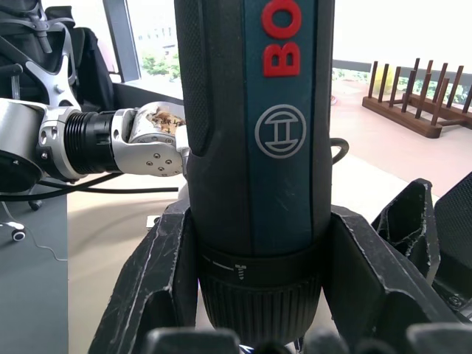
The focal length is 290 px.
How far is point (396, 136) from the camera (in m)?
0.478
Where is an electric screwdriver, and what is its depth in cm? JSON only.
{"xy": [256, 57], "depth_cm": 5.9}
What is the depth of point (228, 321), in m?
0.083
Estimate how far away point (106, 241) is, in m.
0.275
